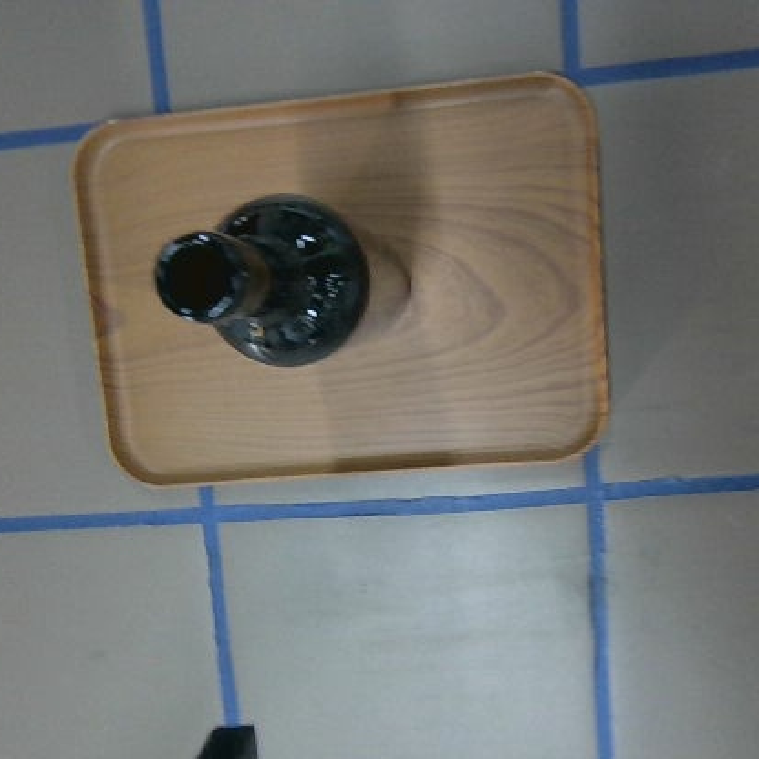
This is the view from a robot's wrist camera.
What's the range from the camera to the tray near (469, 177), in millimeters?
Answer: approximately 496 mm
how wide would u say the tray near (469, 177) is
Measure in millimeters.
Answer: approximately 310 mm
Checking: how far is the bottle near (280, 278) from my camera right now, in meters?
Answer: approximately 0.349 m
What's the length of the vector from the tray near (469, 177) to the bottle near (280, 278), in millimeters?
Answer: approximately 189 mm
